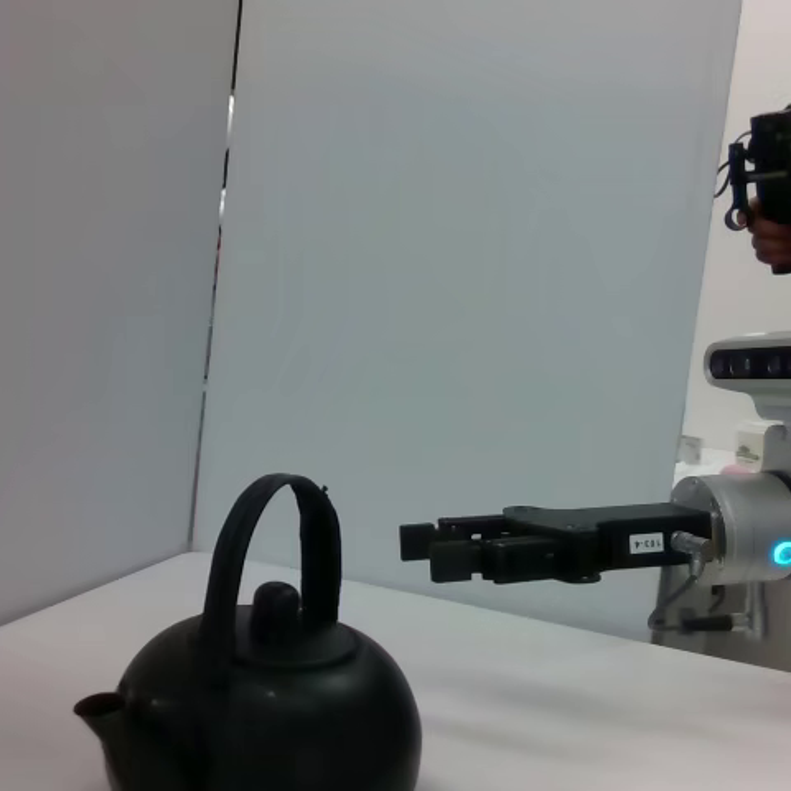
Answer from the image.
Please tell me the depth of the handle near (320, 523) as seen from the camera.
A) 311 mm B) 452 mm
B
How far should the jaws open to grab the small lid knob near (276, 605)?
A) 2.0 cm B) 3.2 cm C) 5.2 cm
A
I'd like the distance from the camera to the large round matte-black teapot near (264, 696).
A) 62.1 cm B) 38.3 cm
B
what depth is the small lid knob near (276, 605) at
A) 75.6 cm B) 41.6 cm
B
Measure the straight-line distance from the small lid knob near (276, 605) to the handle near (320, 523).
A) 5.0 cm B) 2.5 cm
A
